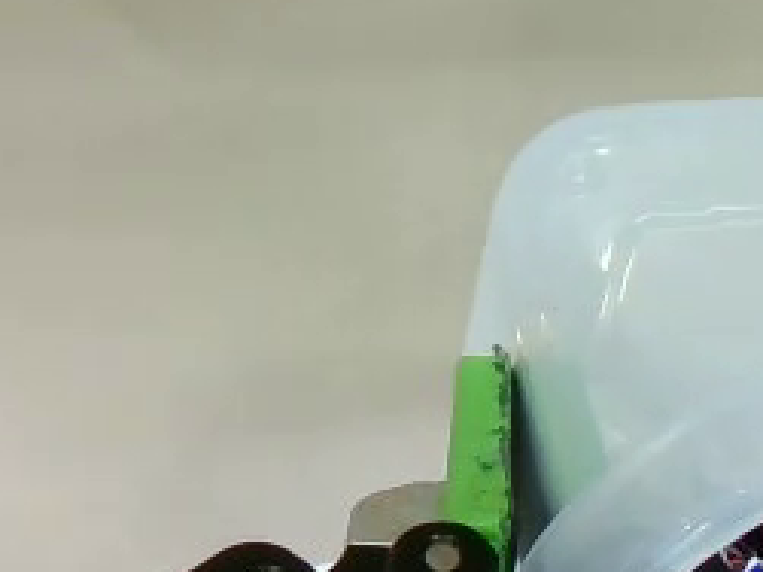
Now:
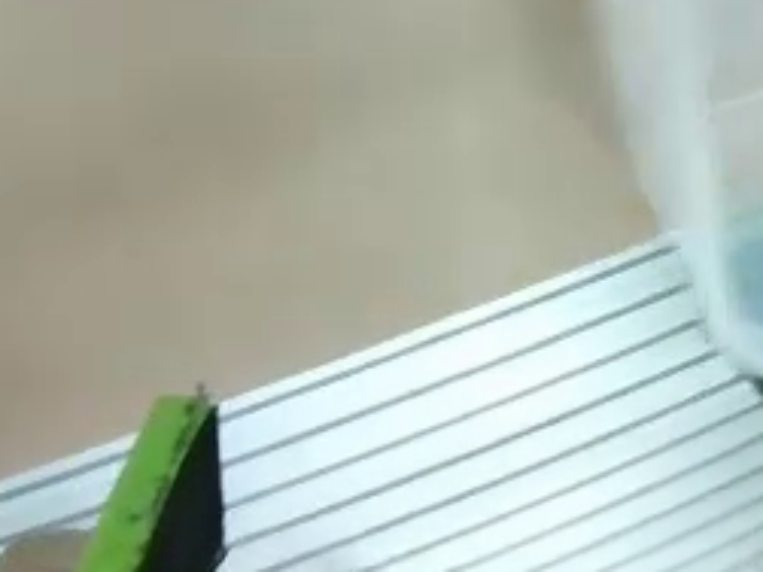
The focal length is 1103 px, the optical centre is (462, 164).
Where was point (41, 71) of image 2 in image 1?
[447, 284]
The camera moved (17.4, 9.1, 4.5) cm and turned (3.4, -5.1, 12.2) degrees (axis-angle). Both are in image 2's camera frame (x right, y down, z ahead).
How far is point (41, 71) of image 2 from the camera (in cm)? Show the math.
Match in image 1: (447, 284)
Lens distortion: too large to triangulate
Depth ≈ 33.4 cm
